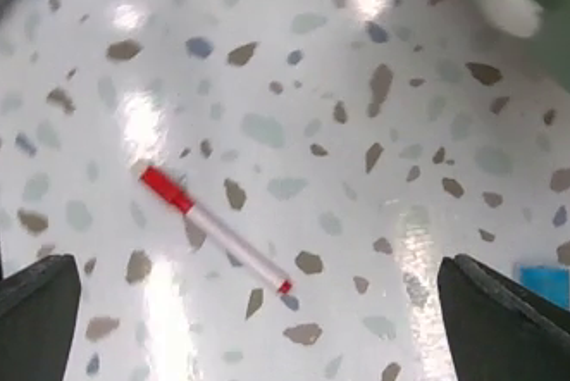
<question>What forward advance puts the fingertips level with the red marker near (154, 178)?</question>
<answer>approx. 0.166 m</answer>
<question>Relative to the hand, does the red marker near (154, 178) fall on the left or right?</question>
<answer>left</answer>
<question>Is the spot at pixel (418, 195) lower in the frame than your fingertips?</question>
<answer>no</answer>
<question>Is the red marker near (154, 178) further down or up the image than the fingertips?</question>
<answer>up</answer>
